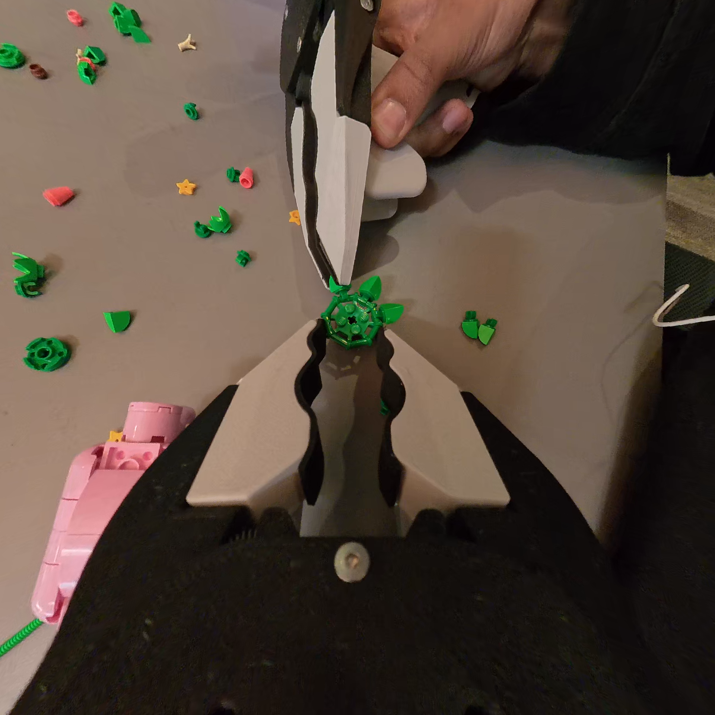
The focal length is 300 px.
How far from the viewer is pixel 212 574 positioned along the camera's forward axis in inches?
1.91

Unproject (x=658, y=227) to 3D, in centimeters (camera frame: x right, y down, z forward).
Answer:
(21.7, -9.4, 21.6)

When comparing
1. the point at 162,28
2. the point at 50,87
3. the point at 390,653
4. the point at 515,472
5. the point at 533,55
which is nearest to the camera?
the point at 390,653

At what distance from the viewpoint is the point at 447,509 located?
6.4 cm

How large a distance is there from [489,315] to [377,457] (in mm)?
106

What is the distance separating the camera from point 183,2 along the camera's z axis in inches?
8.63

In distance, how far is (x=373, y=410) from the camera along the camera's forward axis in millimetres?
154

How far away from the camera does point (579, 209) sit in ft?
0.696

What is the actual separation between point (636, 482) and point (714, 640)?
0.064 metres

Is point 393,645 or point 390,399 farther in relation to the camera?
point 390,399

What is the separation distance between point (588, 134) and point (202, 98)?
256 millimetres

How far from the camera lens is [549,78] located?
163mm

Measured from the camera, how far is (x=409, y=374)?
100mm

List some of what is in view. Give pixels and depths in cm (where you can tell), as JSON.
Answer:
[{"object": "yellow star", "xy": [186, 187], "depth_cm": 17.3}, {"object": "coral cone", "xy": [58, 195], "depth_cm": 15.9}, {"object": "small green leaf", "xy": [335, 285], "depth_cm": 14.7}, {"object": "grey desk", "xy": [522, 251], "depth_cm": 19.5}, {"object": "green ring", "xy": [47, 354]}, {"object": "pink build", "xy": [104, 495], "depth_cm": 8.6}]

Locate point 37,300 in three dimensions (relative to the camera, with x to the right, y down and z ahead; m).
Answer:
(-0.157, -0.028, 0.148)

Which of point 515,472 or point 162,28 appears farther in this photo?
point 162,28

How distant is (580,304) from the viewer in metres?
0.189

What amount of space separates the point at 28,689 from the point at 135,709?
0.019 meters
